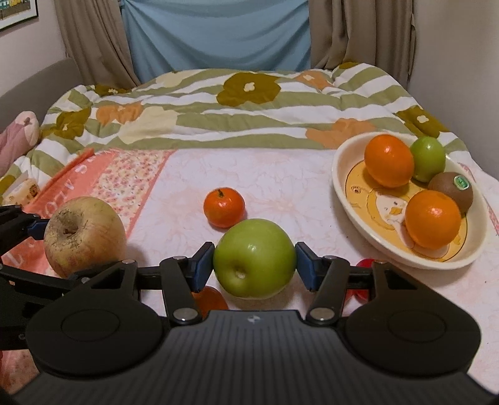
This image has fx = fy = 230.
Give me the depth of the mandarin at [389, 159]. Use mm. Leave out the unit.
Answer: 209
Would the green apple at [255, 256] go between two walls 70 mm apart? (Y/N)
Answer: Y
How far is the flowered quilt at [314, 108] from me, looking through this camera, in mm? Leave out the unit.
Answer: 719
